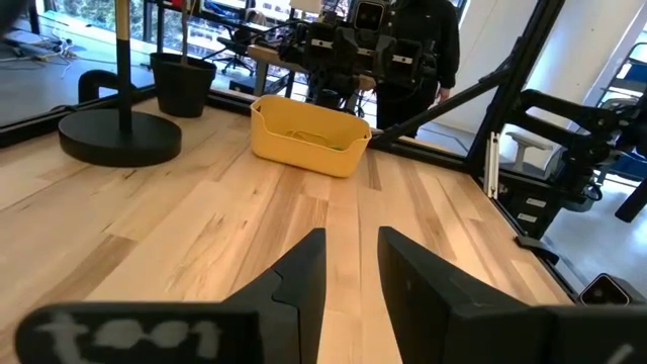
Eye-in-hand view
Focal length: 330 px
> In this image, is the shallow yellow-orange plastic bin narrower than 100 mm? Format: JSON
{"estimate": false}
